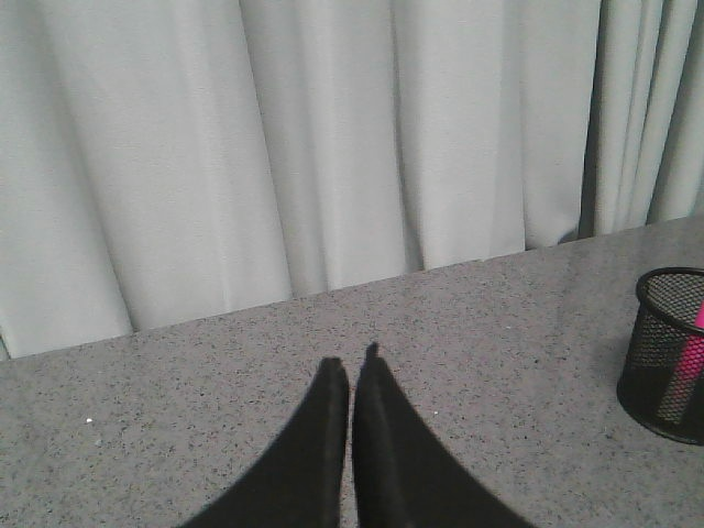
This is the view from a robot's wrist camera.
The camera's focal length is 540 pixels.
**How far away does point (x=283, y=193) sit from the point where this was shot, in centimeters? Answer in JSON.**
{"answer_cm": 54.2}

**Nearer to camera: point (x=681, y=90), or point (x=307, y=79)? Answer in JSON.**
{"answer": "point (x=307, y=79)"}

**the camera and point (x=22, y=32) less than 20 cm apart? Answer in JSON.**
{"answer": false}

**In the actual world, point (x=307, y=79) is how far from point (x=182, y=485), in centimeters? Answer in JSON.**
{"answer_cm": 34.3}

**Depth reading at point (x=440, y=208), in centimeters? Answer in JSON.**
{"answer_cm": 58.7}

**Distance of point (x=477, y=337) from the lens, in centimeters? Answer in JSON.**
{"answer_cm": 49.9}

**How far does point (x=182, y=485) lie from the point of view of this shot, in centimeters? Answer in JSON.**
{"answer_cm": 36.9}

